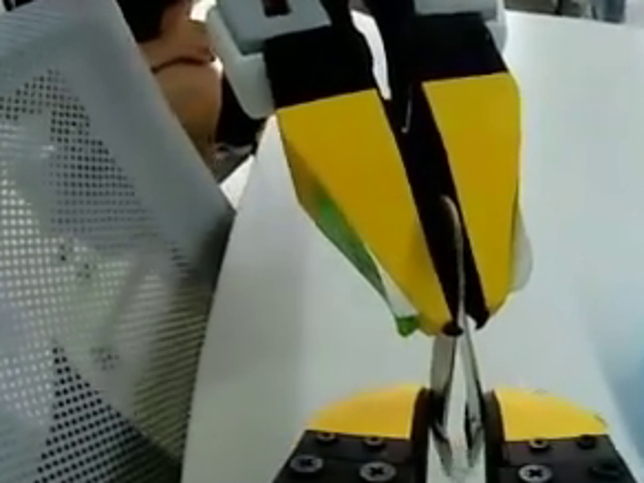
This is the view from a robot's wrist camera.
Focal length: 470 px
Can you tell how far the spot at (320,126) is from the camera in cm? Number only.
9.1
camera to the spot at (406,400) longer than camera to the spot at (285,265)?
no
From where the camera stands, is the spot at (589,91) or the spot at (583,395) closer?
spot at (583,395)
